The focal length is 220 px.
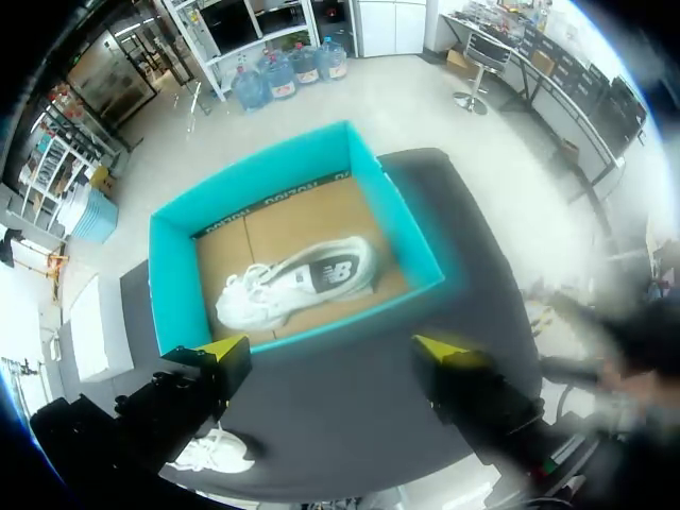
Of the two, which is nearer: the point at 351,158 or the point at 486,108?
the point at 351,158

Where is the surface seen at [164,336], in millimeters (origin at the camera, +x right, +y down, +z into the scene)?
(-264, 123, 261)

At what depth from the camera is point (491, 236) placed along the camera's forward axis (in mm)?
385

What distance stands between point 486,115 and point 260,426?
2.552m

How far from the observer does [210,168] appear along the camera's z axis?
1561 mm

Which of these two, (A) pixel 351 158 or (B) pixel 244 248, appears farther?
(B) pixel 244 248

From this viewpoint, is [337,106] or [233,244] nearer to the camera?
[233,244]

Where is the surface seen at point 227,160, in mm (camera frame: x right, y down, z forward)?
(-853, -780, 1552)

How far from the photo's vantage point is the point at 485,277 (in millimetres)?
365

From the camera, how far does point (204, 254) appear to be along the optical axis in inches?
17.42

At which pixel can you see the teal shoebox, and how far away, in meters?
(171, 278), 0.331 meters

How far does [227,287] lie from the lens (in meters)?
0.336

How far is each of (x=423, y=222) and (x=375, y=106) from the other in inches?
65.03

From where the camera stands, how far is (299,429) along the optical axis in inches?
12.98

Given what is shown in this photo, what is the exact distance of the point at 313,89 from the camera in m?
1.697

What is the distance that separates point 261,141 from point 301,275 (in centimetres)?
164.8

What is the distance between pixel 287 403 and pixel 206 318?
23.3 centimetres

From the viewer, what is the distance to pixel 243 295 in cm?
32.5
